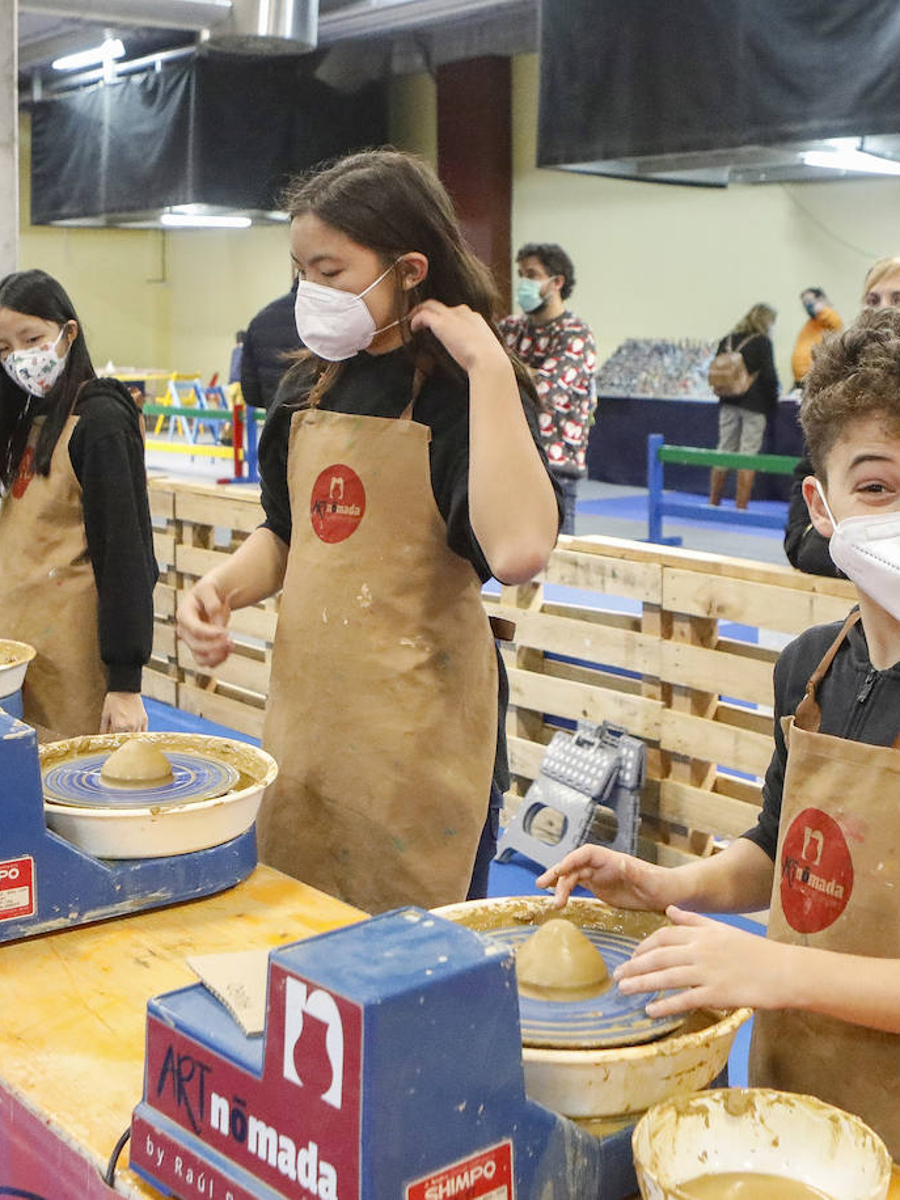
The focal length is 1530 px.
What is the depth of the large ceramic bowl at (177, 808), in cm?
177.0
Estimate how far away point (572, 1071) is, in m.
1.177
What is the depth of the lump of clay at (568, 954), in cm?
127.4
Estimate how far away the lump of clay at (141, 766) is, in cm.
183.7
